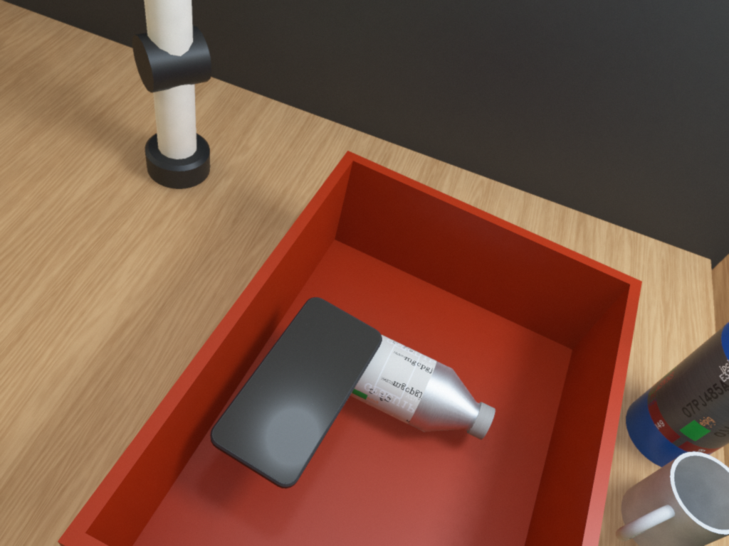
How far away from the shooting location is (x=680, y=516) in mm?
486

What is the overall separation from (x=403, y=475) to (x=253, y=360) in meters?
0.168

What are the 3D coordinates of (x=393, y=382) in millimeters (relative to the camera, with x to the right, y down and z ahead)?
(24, 93, 524)

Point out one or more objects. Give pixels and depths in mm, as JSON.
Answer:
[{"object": "mug", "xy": [662, 498], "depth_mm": 501}]

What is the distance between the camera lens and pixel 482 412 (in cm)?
53.3

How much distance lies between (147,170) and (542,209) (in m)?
0.477

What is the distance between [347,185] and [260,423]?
25.6 centimetres

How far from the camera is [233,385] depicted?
1.769ft

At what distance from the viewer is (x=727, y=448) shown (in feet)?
4.708

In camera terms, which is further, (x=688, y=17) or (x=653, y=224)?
(x=653, y=224)

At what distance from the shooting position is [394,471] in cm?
53.4

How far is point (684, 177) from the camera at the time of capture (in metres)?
0.712

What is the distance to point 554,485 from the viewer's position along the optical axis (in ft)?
1.682

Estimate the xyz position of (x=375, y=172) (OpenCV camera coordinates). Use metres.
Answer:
(0.011, -0.096, 0.590)

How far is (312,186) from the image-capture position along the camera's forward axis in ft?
2.393

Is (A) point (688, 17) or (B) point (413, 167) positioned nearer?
(A) point (688, 17)

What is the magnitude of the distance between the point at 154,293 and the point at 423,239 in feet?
0.885

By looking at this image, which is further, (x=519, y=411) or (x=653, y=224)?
(x=653, y=224)
